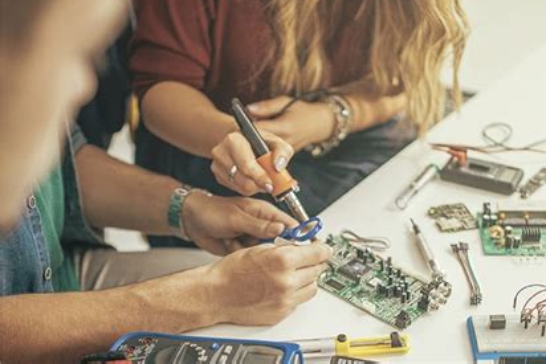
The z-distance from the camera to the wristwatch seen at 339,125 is 185.3 centimeters.
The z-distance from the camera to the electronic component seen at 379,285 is 149.2 centimeters.
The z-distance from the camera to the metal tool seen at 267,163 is 156.1 centimeters.
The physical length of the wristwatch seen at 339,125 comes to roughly 8.6 centimeters.
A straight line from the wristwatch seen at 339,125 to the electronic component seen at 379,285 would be 41.0 centimeters long.
